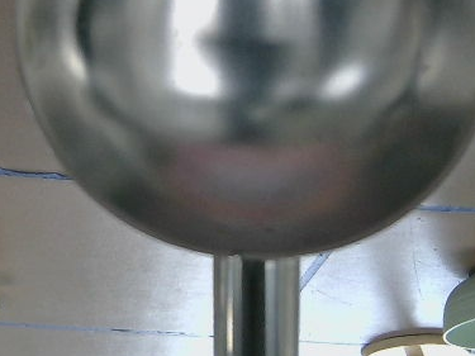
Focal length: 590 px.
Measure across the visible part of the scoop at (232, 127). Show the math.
Actual size ≈ 7.7 cm
Edge pixels: (43, 127), (473, 127)
Size in pixels = 473 − 43 = 430 px
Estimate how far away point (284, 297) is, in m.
0.104
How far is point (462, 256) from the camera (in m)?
0.576
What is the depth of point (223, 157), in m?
0.090
